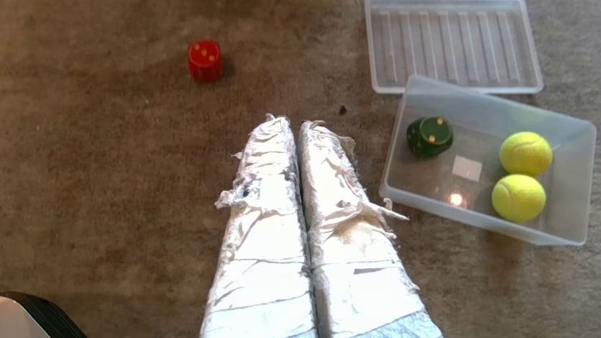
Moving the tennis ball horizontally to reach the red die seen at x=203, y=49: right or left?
Left.
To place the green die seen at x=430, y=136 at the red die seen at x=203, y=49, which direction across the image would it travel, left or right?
Left.
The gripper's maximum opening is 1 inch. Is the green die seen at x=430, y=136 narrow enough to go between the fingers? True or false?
False.
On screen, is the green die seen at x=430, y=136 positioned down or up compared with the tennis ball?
Up.
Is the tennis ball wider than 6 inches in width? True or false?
False.
